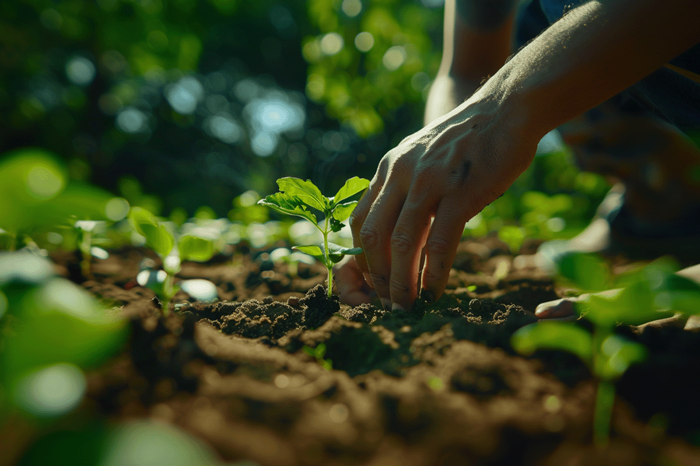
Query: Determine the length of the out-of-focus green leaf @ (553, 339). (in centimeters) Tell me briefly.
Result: around 4.5cm
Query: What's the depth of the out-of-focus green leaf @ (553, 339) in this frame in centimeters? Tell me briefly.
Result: It's 24.1cm away.
